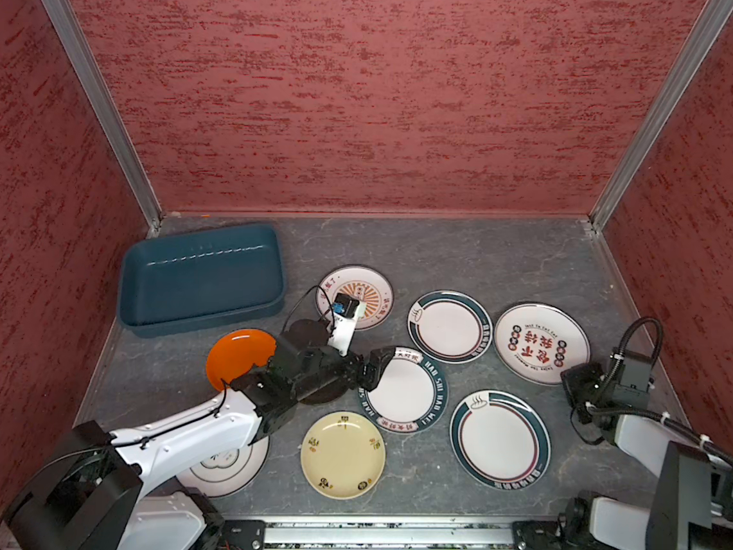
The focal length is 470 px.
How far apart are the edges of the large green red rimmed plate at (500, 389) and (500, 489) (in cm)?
18.2
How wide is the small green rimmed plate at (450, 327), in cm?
18.7
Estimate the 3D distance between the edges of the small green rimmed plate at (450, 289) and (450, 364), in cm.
18.1
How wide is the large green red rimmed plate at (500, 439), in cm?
18.5
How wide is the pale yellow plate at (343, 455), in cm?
15.5
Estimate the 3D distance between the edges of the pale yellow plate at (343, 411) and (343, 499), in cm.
15.0
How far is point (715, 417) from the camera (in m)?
0.88
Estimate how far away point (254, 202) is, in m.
1.25
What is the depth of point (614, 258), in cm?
122.8
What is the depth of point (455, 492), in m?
0.81
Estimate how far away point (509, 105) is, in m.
1.03
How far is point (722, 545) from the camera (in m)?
0.42
